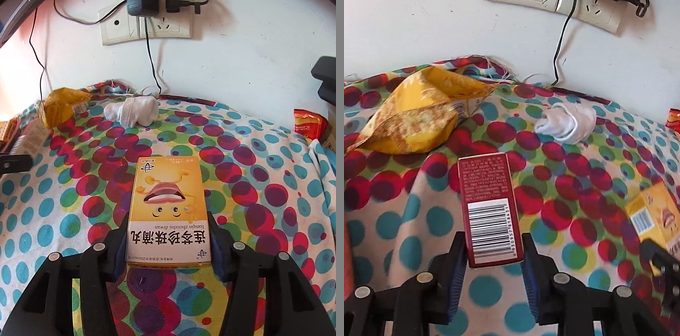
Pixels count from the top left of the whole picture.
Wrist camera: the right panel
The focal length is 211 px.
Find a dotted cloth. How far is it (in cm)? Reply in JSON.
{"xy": [565, 192], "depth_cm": 19.0}
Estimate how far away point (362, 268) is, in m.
0.131
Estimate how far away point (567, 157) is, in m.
0.213
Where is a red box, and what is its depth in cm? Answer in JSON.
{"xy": [490, 210], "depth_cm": 10.7}
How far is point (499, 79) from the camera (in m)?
0.268
